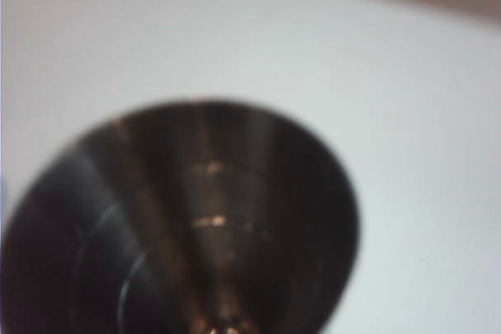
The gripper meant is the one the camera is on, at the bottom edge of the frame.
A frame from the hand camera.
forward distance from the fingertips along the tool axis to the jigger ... 8 centimetres.
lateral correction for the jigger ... Left 4 centimetres.
